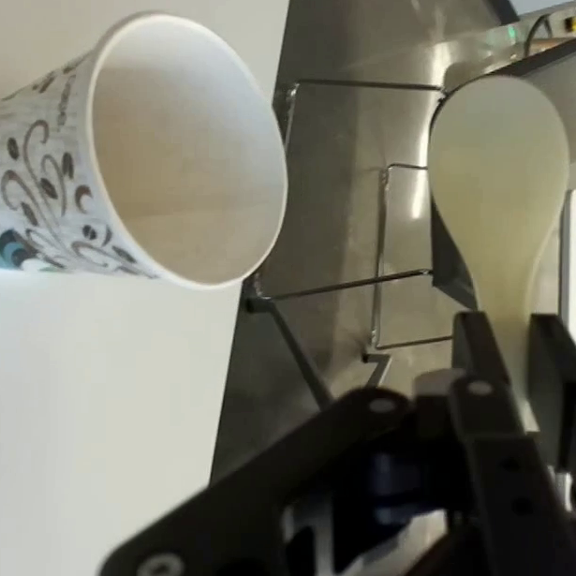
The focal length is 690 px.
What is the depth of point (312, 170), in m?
1.701
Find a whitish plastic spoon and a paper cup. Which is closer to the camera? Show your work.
Whitish plastic spoon: pixel (496, 165), depth ~ 18.4 cm
Paper cup: pixel (30, 172), depth ~ 20.8 cm
Depths: 18.4 < 20.8
Closer to the camera: whitish plastic spoon
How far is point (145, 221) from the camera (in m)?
0.279
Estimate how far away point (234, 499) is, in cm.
9.6
